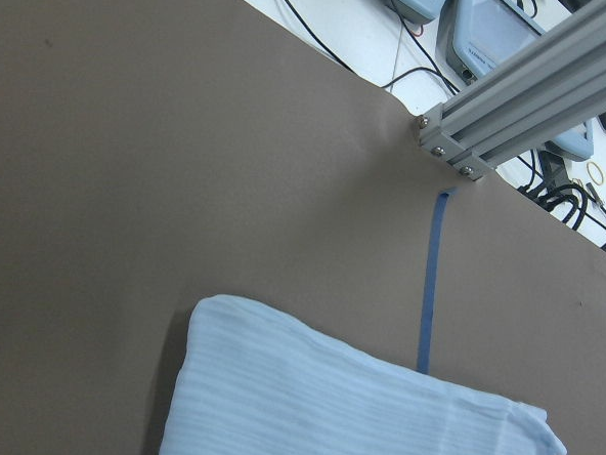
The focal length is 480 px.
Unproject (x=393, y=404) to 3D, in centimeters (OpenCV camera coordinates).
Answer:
(5.5, 10.6, 28.7)

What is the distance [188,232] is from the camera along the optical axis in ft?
0.830

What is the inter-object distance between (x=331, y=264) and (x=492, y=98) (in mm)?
162

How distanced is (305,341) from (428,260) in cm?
12.8

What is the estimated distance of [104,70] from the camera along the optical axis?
25.9 centimetres

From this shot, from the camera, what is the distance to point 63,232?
220 millimetres

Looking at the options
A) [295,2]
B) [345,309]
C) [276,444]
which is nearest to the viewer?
[276,444]

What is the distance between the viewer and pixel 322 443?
0.253 m

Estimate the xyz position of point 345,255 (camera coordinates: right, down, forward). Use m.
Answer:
(0.027, 0.018, 0.306)

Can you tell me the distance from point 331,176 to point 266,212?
0.061m

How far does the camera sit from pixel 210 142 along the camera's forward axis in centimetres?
28.0

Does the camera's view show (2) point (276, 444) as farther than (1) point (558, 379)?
No

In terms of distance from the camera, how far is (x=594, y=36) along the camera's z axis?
0.274 m

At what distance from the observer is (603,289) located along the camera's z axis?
18.52 inches

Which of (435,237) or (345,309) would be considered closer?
(345,309)

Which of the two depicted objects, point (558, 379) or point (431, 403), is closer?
point (431, 403)

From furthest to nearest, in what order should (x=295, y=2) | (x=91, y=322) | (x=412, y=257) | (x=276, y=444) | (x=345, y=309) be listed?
(x=295, y=2)
(x=412, y=257)
(x=345, y=309)
(x=276, y=444)
(x=91, y=322)

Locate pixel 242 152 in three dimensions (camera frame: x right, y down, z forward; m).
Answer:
(-0.037, -0.046, 0.290)

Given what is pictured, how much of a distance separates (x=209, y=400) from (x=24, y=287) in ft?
0.319

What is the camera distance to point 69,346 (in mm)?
205

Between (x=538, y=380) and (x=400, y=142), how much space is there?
213 mm

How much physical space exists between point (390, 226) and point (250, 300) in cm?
12.9

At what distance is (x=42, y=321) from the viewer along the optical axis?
20.3 centimetres
